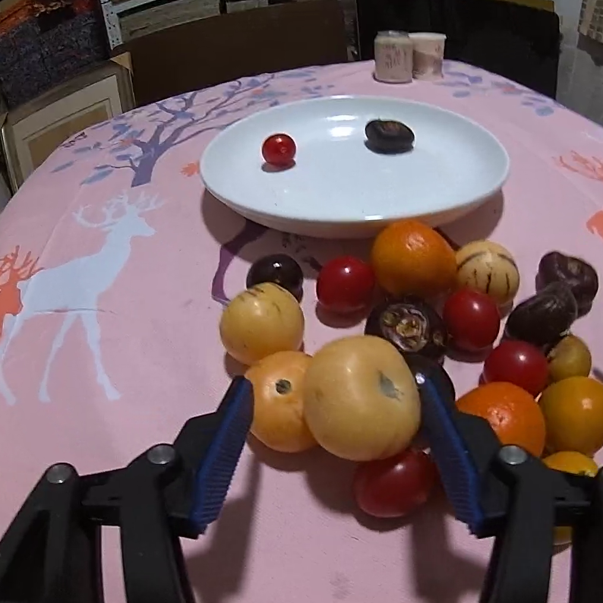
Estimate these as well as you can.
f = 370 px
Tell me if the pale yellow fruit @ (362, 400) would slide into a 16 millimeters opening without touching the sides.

No

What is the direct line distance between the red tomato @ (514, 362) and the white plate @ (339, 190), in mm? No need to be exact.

189 millimeters

